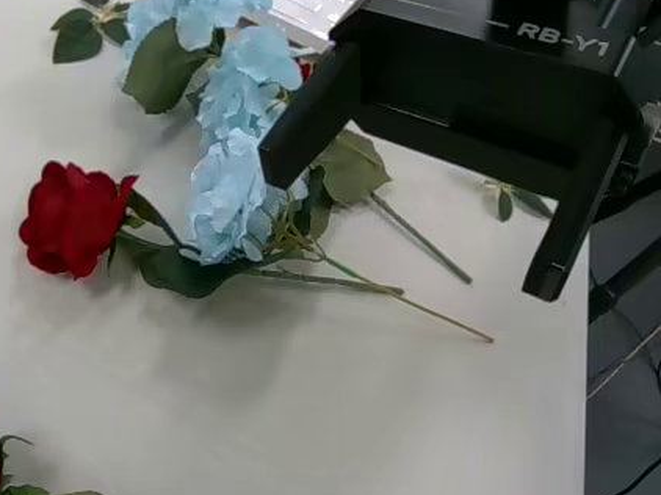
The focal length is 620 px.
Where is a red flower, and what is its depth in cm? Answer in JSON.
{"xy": [69, 218], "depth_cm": 41.5}
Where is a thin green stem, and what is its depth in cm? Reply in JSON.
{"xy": [382, 204], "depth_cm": 61.8}
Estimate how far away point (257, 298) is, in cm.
49.1
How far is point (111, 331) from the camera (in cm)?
43.4
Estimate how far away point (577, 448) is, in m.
0.48
